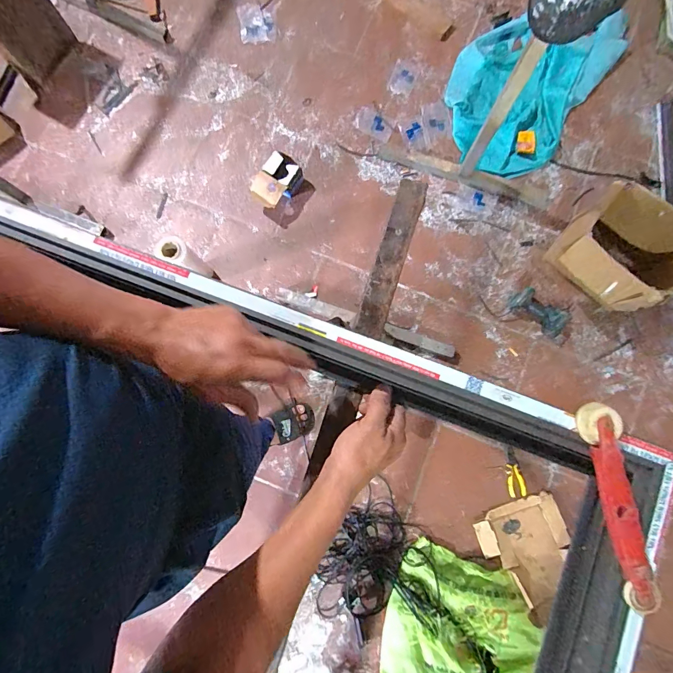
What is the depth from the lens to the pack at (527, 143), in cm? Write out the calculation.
Edges: (525, 130), (525, 154)
True span parallel to the image plane ≈ 9.2 cm
Apparent span = 154 − 130 = 24 px
Focal length ≈ 380 px
Depth = focal length × true span / apparent span = 380 × 9.2 / 24 = 145.7 cm
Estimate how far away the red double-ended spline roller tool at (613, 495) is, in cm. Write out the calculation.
Edges: (593, 402), (651, 614)
True span parallel to the image plane ≈ 22.4 cm
Apparent span = √((651 − 593)² + (614 − 402)²) = 220 px
Depth = focal length × true span / apparent span = 380 × 22.4 / 220 = 38.7 cm
